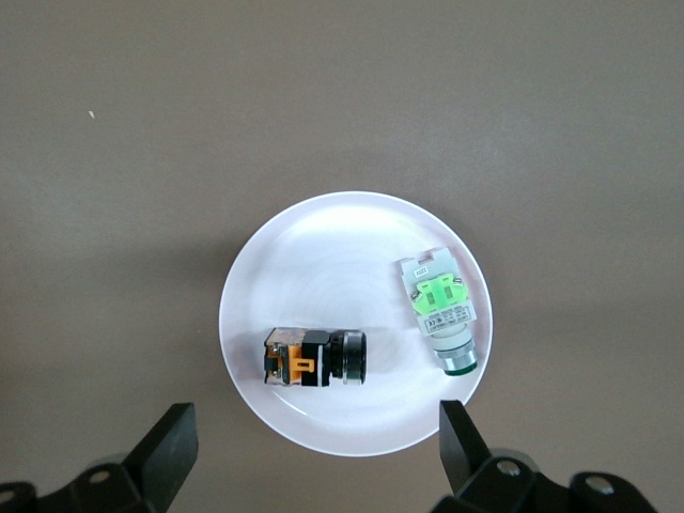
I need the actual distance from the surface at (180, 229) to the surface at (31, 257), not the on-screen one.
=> approx 11.3 cm
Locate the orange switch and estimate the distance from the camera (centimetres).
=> (314, 358), 26.4 cm
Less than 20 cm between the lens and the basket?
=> I'd need a view that shows the basket, and this one doesn't.
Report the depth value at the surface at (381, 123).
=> It's about 27.9 cm away.
